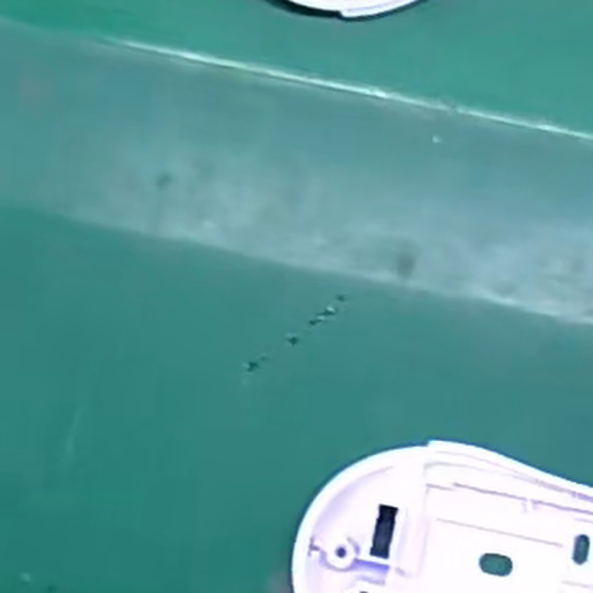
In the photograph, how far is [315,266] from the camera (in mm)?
269

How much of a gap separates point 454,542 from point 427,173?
0.317 feet

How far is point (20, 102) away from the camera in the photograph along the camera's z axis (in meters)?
0.278

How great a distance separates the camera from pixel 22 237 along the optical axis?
27.3 centimetres

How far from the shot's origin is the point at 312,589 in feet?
0.821

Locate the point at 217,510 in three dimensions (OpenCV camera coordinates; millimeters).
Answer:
(-20, 55, 263)

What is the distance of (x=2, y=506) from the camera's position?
10.43 inches

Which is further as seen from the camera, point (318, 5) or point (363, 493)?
point (318, 5)

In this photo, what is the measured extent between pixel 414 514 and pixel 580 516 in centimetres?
4.3

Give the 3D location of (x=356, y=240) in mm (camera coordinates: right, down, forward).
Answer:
(16, -15, 270)

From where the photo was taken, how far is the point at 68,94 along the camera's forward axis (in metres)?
0.277

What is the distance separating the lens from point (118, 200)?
27.3cm

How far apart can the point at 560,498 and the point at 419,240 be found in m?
0.076

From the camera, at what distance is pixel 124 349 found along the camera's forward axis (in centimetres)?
26.9

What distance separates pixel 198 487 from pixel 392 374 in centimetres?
5.8

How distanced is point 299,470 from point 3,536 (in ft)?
0.252

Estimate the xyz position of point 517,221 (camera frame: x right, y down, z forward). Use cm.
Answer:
(5.9, -2.0, 26.9)

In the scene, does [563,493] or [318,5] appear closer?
[563,493]

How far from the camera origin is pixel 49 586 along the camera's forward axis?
0.857ft
